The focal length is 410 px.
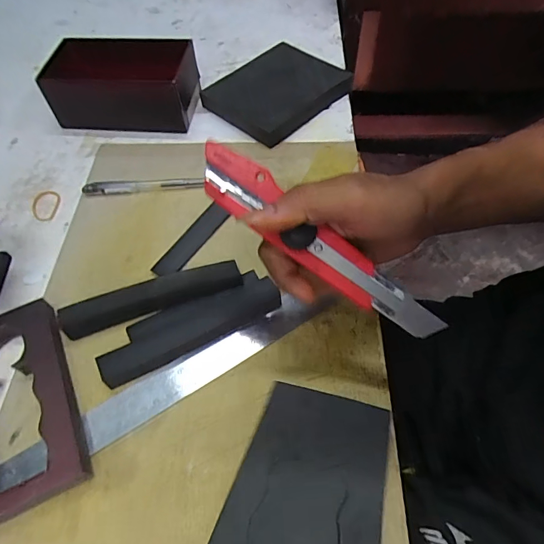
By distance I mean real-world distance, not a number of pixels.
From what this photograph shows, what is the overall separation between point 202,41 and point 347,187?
1.666ft

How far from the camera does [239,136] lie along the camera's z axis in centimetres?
47.9

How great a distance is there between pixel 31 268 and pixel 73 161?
15.0 cm

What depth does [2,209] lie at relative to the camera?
16.82 inches

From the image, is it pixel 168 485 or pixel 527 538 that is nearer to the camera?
pixel 168 485

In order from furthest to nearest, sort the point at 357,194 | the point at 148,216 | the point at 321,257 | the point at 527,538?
the point at 148,216
the point at 527,538
the point at 321,257
the point at 357,194

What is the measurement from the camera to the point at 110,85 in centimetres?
45.7

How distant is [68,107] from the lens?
0.481 meters

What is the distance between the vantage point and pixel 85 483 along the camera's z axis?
0.276m

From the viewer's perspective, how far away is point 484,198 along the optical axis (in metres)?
0.295

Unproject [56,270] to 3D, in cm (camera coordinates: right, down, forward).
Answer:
(-20.0, -0.1, 38.1)

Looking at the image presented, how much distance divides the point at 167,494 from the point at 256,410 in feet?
0.256

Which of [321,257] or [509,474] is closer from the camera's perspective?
[321,257]

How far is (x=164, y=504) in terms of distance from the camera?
10.53 inches

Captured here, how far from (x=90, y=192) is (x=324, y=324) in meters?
0.279

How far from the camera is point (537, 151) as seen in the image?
1.023 ft

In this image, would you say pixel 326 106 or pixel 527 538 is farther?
pixel 326 106

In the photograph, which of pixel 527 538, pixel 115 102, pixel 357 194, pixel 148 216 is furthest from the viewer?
pixel 115 102

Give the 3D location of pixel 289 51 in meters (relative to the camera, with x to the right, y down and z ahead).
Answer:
(0.023, -0.292, 0.544)

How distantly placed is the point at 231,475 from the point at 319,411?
0.236 ft

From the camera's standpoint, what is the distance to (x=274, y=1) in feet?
2.240

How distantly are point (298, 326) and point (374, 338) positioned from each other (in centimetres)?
6.0

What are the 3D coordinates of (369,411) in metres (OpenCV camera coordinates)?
(0.063, 0.091, 0.267)
